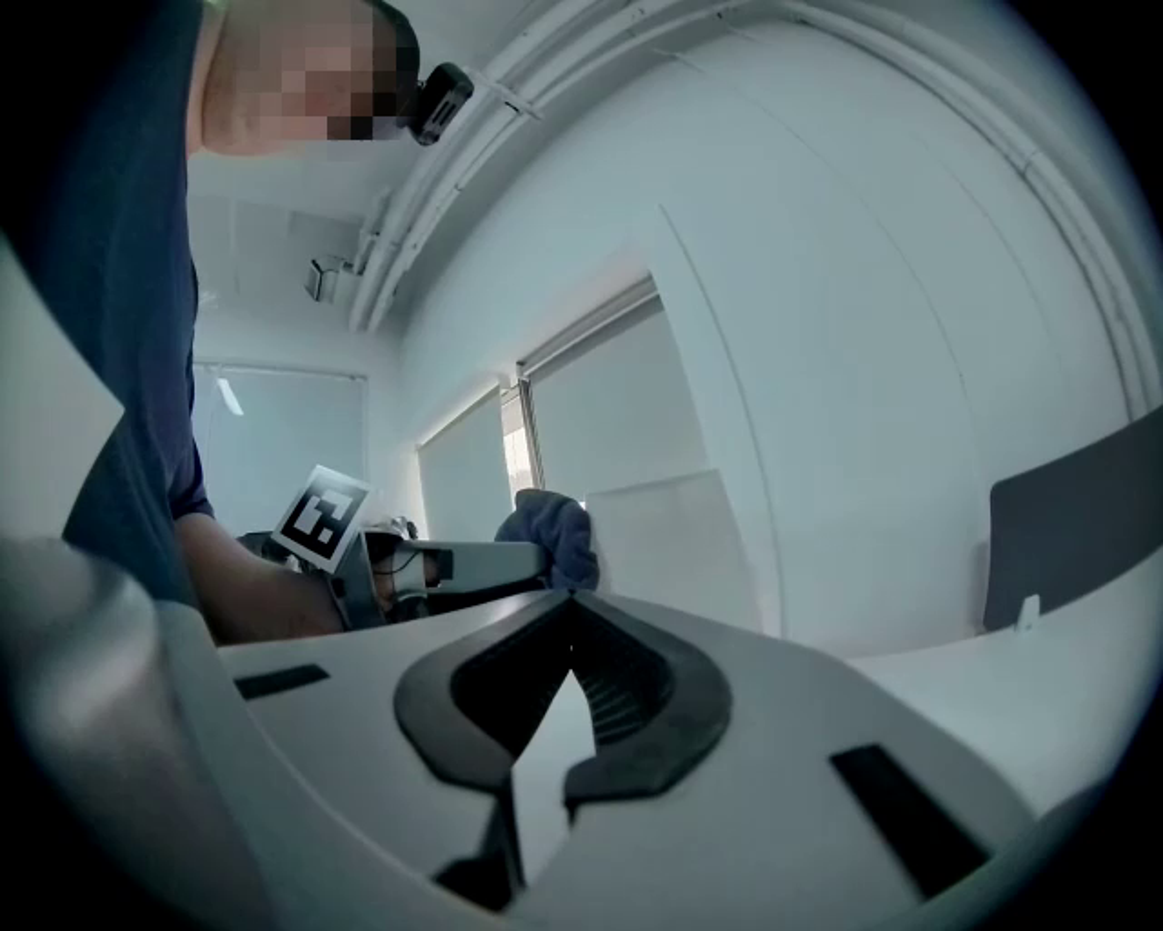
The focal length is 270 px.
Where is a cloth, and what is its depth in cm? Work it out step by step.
Pixel: (551, 530)
Endpoints: (510, 515), (599, 564)
Size in the image = √((599 − 510)² + (564 − 515)²) = 102 px
Physical size ≈ 8.1 cm
Depth = focal length × physical size / size in the image = 270 × 8.1 / 102 = 21.4 cm
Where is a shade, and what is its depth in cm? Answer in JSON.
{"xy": [622, 404], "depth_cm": 87.6}
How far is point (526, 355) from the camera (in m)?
1.13
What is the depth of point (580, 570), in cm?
19.5
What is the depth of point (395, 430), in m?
1.94
